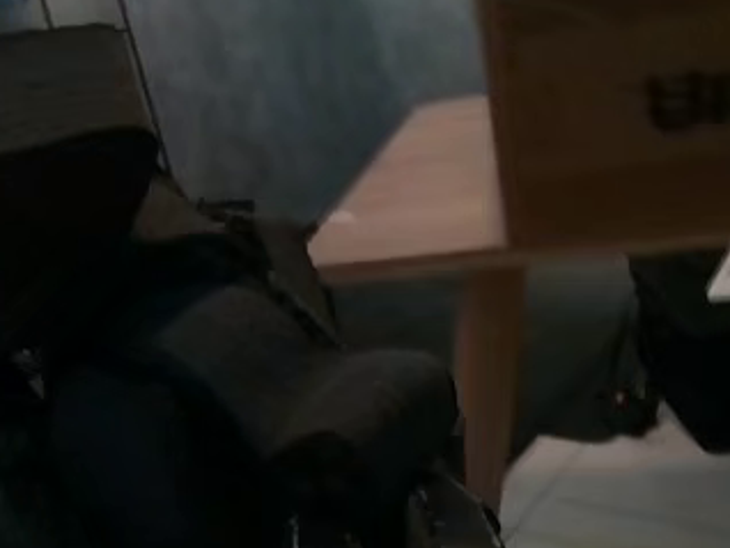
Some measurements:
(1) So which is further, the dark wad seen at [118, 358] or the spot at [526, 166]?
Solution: the spot at [526, 166]
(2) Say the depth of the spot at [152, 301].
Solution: 13.4 cm
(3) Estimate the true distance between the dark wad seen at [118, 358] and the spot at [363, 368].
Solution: 3.4 cm
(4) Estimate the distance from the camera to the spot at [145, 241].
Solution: 13.8 cm
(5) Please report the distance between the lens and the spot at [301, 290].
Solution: 16.5 cm
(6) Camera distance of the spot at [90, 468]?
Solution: 12.6 cm
